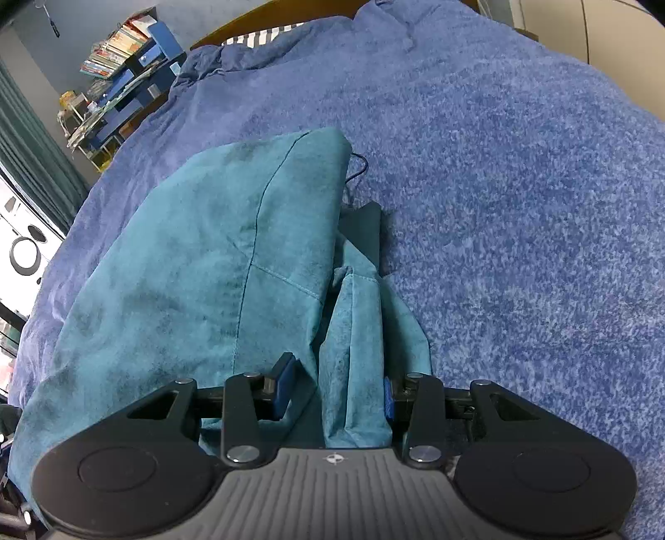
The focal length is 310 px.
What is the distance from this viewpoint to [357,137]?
0.354 meters

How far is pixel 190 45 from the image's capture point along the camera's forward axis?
1670 mm

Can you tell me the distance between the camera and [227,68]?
1.427m

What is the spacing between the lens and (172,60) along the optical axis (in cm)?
159.8

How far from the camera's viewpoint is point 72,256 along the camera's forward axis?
774 millimetres

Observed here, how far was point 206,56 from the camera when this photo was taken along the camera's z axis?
1.397m

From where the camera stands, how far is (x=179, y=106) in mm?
1219

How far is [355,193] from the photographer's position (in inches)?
11.43

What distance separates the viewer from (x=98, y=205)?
3.042 ft

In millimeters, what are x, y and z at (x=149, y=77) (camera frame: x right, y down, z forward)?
(-1296, -1506, 1467)
